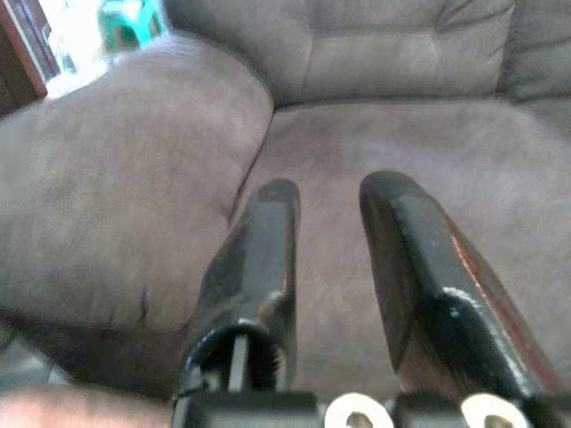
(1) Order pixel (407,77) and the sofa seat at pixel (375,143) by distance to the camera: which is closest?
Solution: The sofa seat at pixel (375,143)
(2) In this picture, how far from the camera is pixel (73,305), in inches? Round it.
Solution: 11 inches
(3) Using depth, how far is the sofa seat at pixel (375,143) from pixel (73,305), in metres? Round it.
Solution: 0.42 metres
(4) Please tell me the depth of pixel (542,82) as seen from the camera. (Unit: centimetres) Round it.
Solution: 67 centimetres
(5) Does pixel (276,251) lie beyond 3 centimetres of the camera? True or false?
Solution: True
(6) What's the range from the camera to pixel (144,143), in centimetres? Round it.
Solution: 36 centimetres
